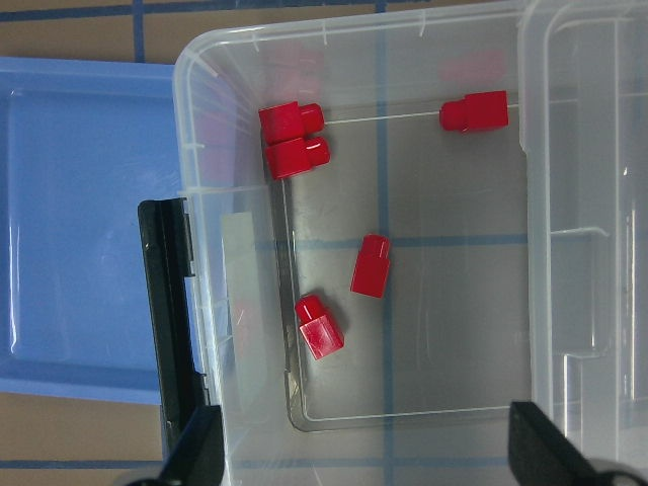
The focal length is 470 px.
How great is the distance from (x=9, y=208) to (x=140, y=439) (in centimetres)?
29.1

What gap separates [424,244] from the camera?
484mm

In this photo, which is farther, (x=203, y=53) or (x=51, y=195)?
(x=51, y=195)

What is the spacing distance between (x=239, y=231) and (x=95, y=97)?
241 mm

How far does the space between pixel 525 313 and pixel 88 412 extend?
1.610ft

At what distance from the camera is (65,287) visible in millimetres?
512

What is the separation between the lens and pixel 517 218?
0.476 metres

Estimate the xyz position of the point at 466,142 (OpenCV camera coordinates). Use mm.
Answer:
(132, -98, 465)

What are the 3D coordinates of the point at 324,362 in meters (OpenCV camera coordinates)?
(-0.008, 0.129, 0.506)

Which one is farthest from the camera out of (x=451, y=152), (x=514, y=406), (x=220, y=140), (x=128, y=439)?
(x=128, y=439)

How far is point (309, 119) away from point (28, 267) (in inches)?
13.56

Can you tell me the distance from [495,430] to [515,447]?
423 mm

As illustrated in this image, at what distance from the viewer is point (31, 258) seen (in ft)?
1.671

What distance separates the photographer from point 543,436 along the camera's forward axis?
12.1 cm

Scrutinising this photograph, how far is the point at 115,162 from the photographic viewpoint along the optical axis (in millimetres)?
492

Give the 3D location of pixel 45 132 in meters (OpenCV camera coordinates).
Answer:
(-0.299, -0.115, 0.491)

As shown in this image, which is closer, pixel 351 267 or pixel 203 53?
pixel 203 53

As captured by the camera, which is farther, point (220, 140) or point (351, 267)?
point (351, 267)

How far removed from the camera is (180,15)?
1.544 feet

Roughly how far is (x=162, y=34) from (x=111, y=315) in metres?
0.298

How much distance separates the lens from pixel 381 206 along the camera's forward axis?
1.571 feet

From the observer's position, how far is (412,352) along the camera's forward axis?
0.503 m

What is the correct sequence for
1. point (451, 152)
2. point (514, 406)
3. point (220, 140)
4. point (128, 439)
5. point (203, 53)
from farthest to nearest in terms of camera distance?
point (128, 439) > point (451, 152) > point (220, 140) > point (203, 53) > point (514, 406)
